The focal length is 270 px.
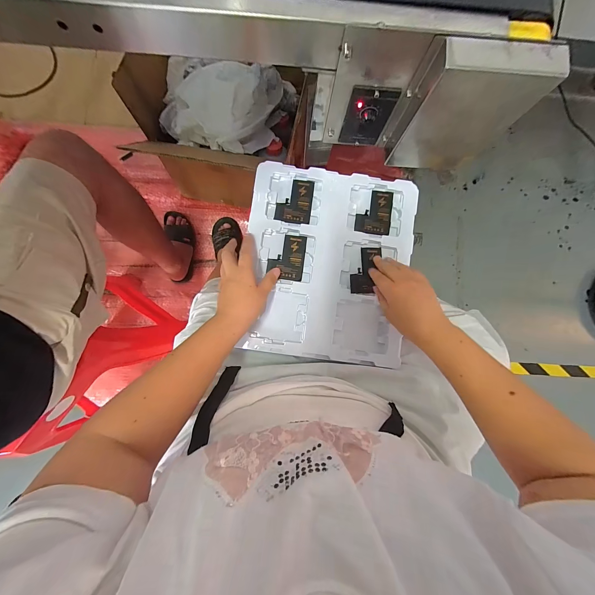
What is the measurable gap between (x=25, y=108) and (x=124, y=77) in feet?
2.58

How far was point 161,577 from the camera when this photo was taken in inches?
5.00

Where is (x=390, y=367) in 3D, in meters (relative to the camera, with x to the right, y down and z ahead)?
(0.152, 0.114, 0.433)

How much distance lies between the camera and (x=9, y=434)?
368 mm

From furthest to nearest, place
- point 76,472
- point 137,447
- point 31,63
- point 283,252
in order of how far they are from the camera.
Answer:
1. point 31,63
2. point 283,252
3. point 137,447
4. point 76,472

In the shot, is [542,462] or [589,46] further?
[589,46]

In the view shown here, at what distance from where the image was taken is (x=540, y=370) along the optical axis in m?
1.03

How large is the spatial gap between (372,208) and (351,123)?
0.444 ft

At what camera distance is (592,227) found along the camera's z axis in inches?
41.93

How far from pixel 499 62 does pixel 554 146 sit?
3.734ft

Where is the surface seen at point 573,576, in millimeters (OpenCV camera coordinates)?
(130, 131, 126)

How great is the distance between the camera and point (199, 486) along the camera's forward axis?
0.17 meters

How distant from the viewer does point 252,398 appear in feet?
1.09

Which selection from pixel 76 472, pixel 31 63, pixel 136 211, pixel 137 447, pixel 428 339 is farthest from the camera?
pixel 31 63

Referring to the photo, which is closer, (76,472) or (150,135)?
(76,472)

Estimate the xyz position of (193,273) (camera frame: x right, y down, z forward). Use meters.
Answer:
(-0.378, -0.088, 0.965)

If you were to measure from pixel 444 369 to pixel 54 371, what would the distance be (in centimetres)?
55.5

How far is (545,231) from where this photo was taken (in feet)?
3.46

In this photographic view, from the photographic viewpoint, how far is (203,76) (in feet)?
2.09

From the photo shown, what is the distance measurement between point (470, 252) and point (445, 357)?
0.90 meters

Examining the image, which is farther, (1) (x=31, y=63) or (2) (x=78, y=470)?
(1) (x=31, y=63)

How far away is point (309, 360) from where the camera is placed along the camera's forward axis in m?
0.46

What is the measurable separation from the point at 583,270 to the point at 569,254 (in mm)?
75
